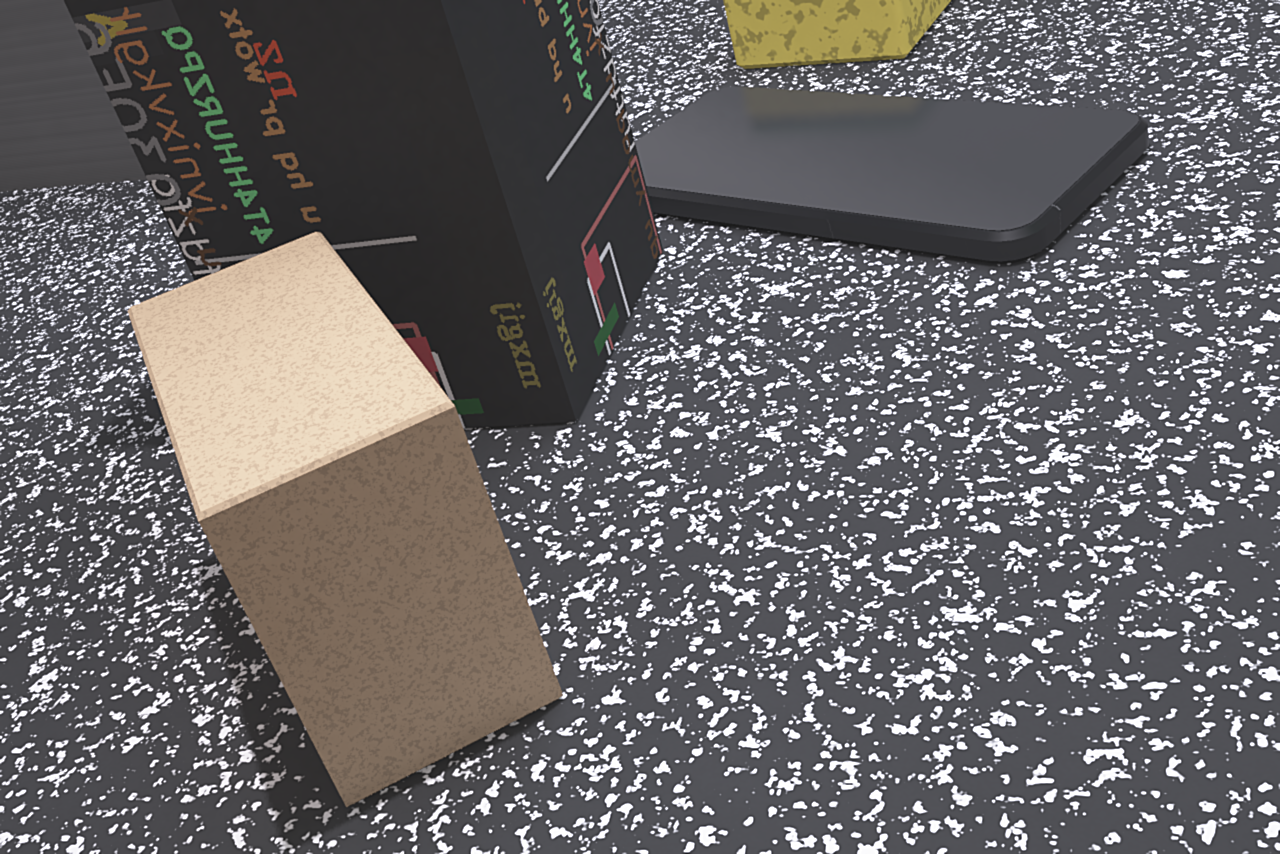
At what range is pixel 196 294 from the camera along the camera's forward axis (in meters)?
0.258

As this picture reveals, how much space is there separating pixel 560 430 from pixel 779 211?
89mm

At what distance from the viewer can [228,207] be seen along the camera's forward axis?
0.294 m

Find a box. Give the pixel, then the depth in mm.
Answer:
[344,513], 201 mm

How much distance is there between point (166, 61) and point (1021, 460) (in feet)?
0.596

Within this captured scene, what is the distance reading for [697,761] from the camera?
21.4cm

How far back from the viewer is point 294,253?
10.37 inches

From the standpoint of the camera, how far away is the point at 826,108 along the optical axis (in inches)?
15.62

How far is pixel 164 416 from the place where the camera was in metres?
0.221

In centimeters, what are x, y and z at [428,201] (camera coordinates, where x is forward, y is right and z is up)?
(28.0, -4.2, 4.5)

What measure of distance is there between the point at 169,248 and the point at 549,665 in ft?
0.931

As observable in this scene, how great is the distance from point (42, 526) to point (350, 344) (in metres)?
0.139

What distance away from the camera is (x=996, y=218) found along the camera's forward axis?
0.317m

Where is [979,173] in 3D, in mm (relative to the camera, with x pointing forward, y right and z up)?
(339, 82, 61)

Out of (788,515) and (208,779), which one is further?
(788,515)

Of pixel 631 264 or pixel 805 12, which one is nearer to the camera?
pixel 631 264

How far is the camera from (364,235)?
0.949 feet

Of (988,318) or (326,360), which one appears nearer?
(326,360)
